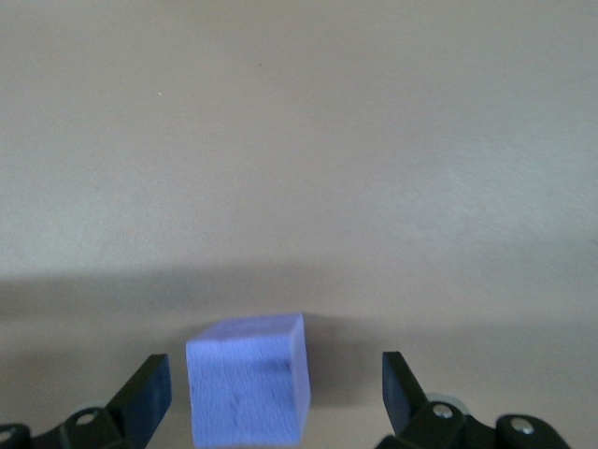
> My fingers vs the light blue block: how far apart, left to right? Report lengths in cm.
Left by 1.7cm
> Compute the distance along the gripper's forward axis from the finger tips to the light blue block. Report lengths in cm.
2.2cm
